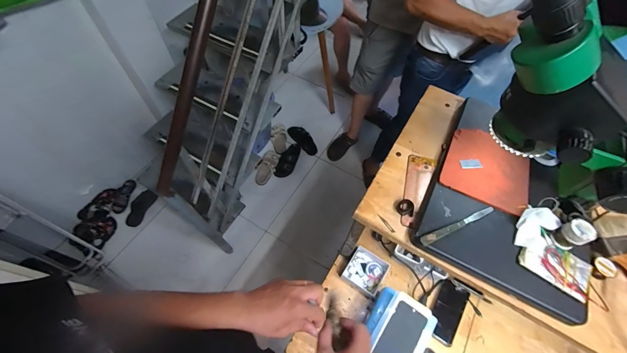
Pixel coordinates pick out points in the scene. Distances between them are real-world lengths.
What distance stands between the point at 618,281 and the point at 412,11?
0.885 metres

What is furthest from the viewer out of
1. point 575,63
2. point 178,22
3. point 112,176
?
point 112,176

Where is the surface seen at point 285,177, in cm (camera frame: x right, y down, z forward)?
(-17.1, 0.4, 176.4)

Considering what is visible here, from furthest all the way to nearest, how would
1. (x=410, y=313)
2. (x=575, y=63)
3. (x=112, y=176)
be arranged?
(x=112, y=176), (x=410, y=313), (x=575, y=63)

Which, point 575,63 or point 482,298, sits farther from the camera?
point 482,298

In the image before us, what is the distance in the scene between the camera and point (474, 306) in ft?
2.547

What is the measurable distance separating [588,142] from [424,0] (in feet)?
2.566

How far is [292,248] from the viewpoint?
153.3 cm

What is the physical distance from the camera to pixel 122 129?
4.667ft

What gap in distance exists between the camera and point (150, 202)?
1567 mm

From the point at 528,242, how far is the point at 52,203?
175.8 centimetres

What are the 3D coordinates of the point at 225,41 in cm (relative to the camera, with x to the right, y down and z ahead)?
(-36.5, -56.1, 118.3)

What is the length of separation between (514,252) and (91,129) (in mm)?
1653

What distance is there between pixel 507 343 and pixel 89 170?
5.823ft

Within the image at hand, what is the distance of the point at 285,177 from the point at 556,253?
56.70 inches

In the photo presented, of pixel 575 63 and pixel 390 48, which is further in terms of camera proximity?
pixel 390 48

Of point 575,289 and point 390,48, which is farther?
point 390,48

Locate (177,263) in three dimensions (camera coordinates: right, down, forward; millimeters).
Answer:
(-700, 445, 1465)

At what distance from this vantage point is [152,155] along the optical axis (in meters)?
1.576

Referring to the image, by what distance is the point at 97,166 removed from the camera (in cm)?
140.4

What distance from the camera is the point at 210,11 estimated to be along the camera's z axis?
0.697 metres

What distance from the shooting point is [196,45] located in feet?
2.347

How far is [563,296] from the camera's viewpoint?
412 mm
